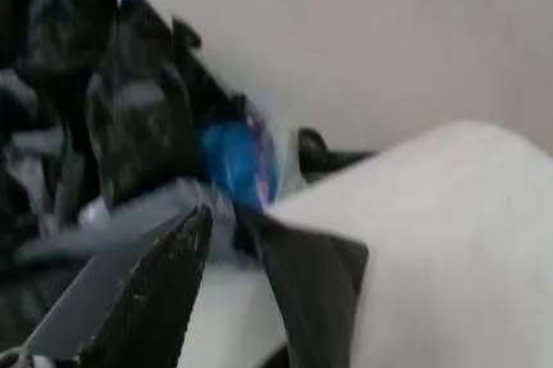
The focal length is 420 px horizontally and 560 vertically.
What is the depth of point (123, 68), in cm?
81.4
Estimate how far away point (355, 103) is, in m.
0.72
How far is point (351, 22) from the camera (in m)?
0.57
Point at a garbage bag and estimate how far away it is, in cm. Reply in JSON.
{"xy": [139, 117], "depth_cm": 77.8}
